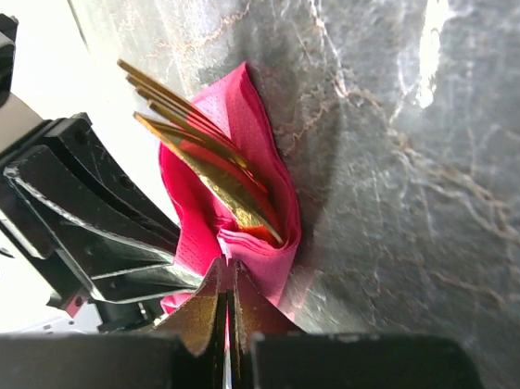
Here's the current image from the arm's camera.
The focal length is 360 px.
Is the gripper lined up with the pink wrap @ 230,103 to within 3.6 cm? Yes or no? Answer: No
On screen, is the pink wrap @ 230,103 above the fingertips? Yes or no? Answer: Yes
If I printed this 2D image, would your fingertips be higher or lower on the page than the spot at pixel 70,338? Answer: Higher
